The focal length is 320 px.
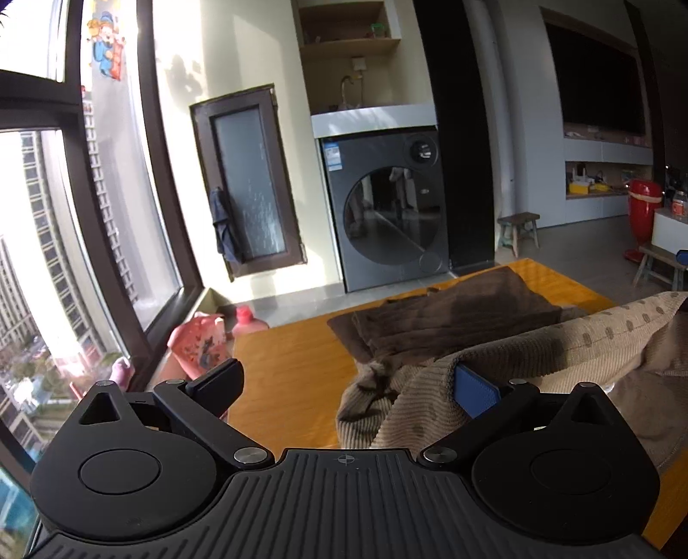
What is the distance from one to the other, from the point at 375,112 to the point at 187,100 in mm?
975

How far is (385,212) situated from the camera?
5.323 feet

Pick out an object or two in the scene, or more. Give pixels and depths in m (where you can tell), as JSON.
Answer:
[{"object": "folded cloth", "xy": [452, 318], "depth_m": 0.409}, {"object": "window", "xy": [26, 214]}, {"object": "ribbed garment", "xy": [430, 387]}, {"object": "orange counter", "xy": [292, 366], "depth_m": 0.428}]

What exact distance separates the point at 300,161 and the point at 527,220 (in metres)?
1.46

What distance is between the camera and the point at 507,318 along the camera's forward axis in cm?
38.2

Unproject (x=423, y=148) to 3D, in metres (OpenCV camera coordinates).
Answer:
(0.405, -0.698, 1.516)

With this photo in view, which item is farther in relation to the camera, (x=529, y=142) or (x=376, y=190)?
(x=529, y=142)

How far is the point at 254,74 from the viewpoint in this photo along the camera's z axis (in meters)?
1.32

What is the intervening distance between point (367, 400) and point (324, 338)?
0.576 ft

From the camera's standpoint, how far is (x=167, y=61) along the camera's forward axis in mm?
1196

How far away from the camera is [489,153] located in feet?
5.22

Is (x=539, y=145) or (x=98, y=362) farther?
(x=539, y=145)

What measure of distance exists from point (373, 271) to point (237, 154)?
3.143ft

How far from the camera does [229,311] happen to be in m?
1.76

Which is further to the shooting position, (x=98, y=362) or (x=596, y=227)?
(x=596, y=227)

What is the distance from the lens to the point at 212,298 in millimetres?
1706

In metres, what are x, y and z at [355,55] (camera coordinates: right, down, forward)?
(0.076, -1.632, 1.873)

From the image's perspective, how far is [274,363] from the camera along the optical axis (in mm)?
441
